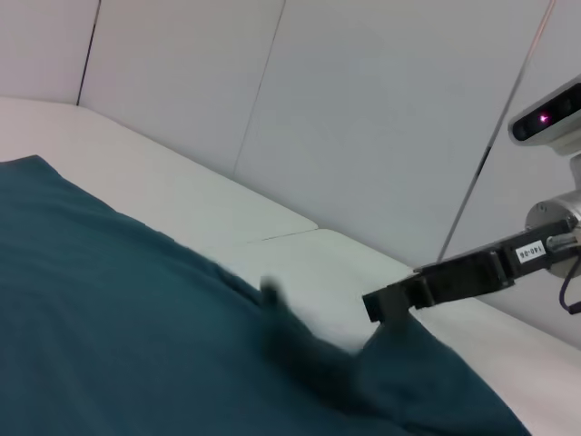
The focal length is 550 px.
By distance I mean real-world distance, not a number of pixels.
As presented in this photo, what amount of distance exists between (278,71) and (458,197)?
36.1 centimetres

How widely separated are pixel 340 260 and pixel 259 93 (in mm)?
352

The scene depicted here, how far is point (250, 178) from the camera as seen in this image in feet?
3.206

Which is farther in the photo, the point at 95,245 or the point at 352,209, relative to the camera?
the point at 352,209

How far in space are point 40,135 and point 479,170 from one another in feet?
2.129

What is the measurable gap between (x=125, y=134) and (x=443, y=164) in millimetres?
574

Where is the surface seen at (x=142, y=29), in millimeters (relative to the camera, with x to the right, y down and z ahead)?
(-266, -360, 1043)

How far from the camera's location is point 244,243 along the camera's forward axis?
0.693 metres

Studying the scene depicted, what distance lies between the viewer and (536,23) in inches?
29.24

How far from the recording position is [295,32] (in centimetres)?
90.6

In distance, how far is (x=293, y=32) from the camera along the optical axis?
2.977ft

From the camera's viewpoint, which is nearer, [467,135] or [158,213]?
[158,213]

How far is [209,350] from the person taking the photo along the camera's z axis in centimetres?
43.1

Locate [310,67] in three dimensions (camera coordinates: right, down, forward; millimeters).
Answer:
(41, -250, 901)

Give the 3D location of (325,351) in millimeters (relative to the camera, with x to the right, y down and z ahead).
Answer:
(35, 110, 468)

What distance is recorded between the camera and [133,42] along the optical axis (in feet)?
3.463

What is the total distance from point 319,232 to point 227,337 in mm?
429

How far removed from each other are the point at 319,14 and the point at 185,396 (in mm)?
691

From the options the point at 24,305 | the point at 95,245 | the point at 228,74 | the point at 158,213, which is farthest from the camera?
the point at 228,74

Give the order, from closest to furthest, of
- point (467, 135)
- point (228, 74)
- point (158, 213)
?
point (158, 213)
point (467, 135)
point (228, 74)

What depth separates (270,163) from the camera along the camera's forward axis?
95.4 centimetres

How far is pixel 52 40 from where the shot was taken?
102.0 centimetres

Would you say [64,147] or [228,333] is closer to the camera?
[228,333]
